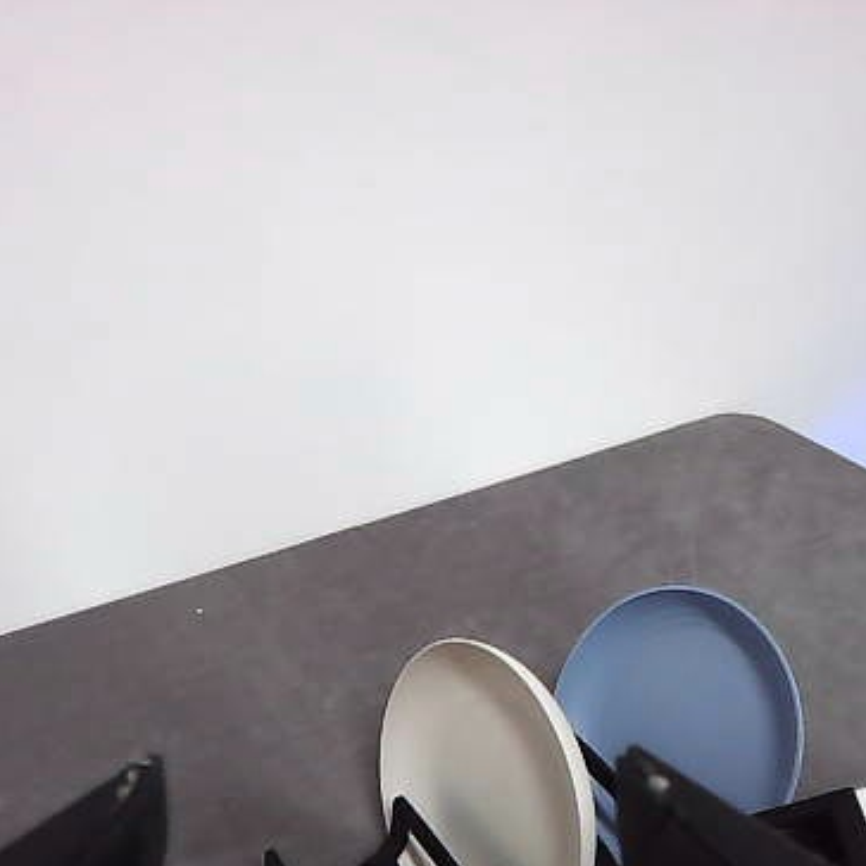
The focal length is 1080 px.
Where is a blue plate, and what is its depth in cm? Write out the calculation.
Position in the image: (686, 698)
Edge pixels: (575, 646), (799, 726)
Span in pixels = sqrt((799 - 575)^2 + (726 - 646)^2) = 238 px
Physical span ≈ 16.4 cm
Distance = focal length * physical span / span in pixels = 1080 * 16.4 / 238 = 74.4 cm
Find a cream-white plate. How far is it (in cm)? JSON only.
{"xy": [484, 769], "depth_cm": 68.5}
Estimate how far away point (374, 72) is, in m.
0.863
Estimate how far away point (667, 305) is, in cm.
115.1
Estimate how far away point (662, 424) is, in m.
1.247
